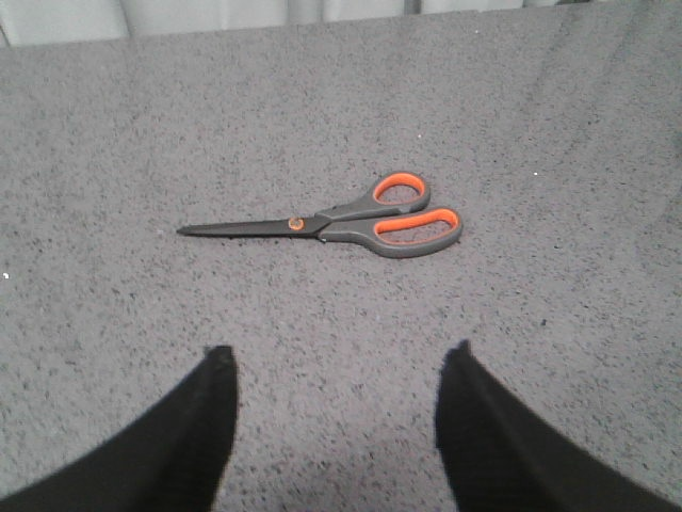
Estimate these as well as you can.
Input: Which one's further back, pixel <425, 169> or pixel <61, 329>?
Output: pixel <425, 169>
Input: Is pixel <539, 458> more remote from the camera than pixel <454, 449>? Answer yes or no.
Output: no
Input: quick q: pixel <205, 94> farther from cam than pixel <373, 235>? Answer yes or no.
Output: yes
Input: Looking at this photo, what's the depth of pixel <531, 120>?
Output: 0.485 metres
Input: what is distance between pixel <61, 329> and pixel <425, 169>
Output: 0.283 metres
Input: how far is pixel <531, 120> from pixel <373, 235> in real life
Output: 0.221 metres
